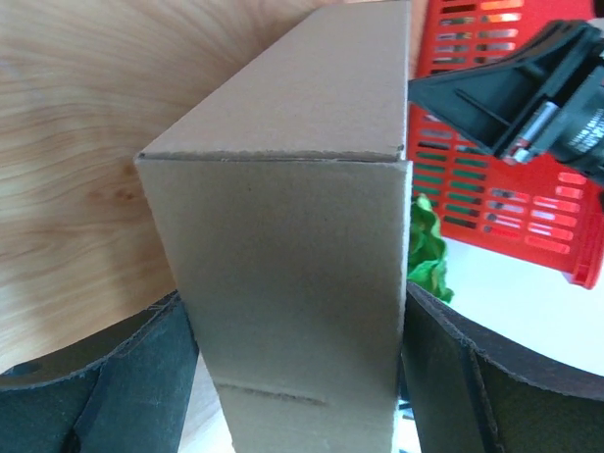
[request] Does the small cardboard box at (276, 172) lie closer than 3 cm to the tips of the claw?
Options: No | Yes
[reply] No
